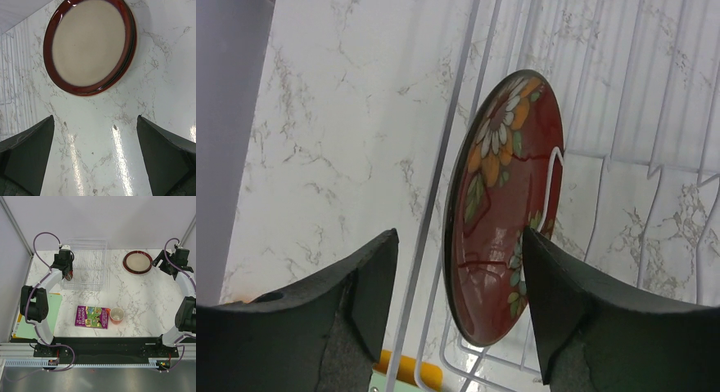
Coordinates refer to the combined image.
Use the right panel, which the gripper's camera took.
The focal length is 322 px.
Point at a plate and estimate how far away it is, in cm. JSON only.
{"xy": [511, 180], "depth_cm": 19.4}
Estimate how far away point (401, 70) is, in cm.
31.5
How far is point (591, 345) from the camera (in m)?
0.067
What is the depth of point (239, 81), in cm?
38.7
